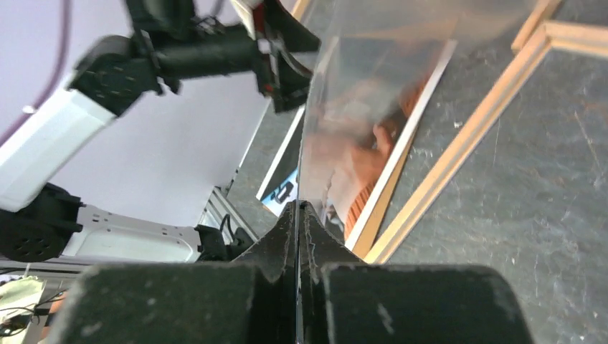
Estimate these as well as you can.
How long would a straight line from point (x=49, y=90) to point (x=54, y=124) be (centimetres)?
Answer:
40
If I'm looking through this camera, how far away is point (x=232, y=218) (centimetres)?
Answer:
79
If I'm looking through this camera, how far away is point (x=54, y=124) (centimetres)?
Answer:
34
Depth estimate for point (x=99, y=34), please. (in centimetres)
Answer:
64
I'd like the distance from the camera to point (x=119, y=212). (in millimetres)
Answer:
792
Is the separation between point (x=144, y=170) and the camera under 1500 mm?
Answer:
yes
